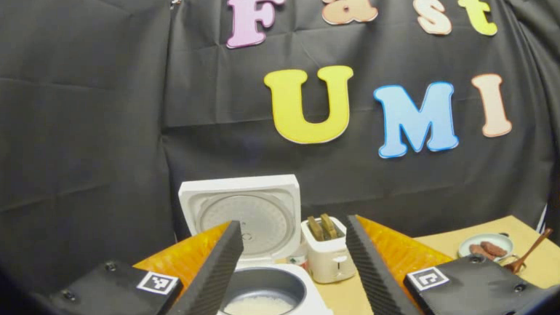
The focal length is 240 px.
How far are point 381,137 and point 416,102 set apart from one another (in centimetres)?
22.2

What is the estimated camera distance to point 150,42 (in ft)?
2.893

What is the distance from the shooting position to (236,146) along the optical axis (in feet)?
3.183

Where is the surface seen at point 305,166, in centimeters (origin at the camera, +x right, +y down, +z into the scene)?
(10.3, 4.5, 93.0)

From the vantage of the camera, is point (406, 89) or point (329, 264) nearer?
point (329, 264)

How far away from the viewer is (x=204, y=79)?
0.972m

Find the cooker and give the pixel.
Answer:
(269, 310)

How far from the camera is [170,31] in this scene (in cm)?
99.2

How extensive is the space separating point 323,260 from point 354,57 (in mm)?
846

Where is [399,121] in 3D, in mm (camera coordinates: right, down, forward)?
(474, -149, 823)

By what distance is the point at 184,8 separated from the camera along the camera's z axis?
0.978m

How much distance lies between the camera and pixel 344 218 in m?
0.932

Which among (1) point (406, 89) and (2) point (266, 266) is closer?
(2) point (266, 266)

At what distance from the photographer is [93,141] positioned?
2.170 ft

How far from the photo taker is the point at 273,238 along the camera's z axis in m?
0.542

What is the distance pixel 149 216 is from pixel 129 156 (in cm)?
30.5

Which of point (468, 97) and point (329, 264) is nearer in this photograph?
point (329, 264)

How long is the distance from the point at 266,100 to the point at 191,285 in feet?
2.978
